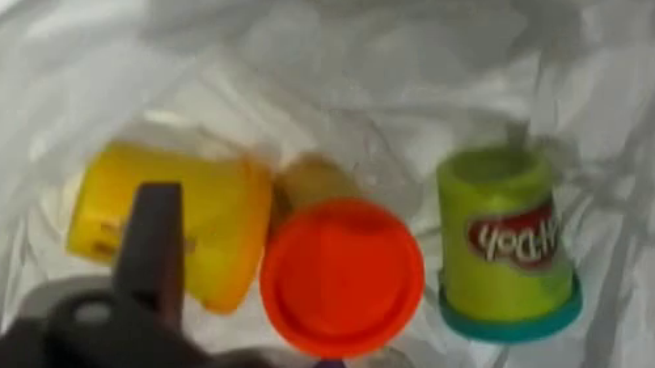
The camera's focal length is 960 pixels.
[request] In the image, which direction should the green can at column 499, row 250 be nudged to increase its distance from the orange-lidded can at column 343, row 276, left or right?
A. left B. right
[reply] B.
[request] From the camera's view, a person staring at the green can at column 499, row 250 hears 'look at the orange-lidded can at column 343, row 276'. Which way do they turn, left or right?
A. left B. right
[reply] A.
